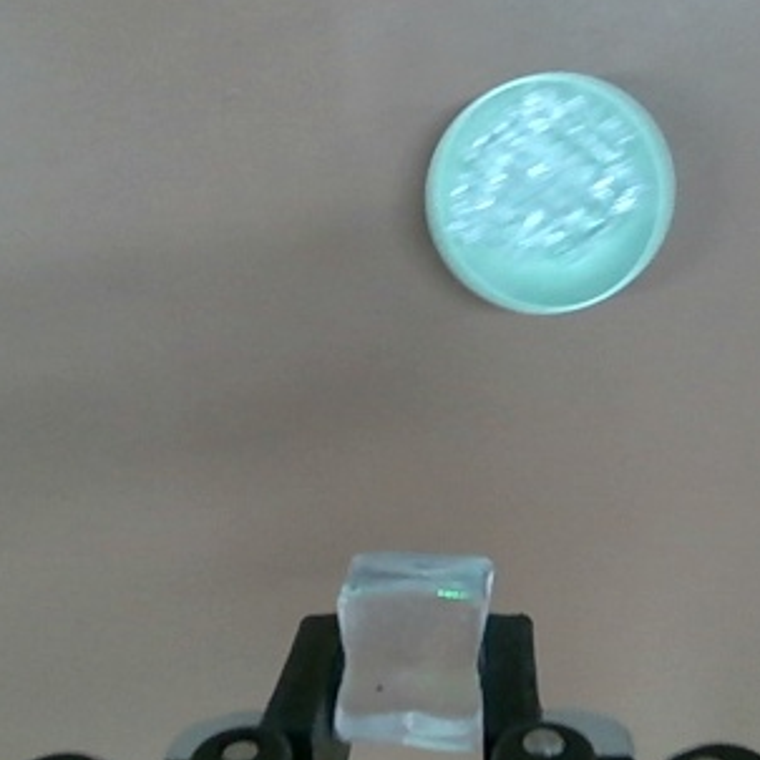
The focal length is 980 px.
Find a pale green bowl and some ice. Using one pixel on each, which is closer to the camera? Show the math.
Pale green bowl: at (549, 172), depth ≈ 56.8 cm
Ice: at (413, 610), depth ≈ 15.4 cm
Comparison: 15.4 < 56.8
Closer to the camera: ice
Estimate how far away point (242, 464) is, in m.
0.642
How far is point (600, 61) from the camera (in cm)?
57.6
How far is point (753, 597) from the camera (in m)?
0.659
